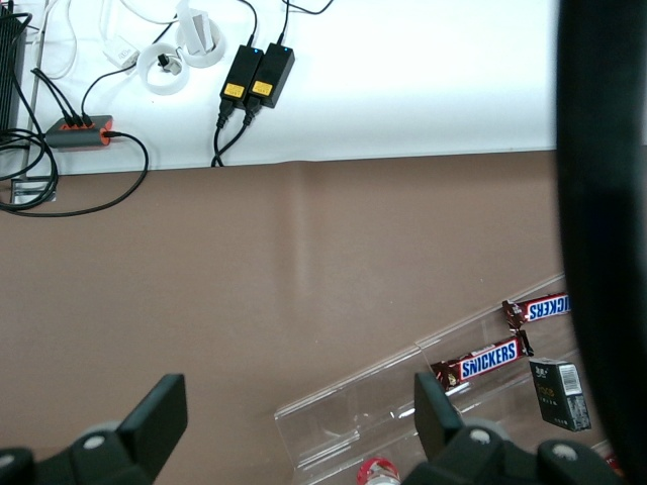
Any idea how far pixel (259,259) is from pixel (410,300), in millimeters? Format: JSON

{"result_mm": 236}

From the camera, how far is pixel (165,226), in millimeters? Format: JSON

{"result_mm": 633}

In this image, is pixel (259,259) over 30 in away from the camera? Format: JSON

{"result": false}

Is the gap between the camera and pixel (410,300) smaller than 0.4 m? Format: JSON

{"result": false}

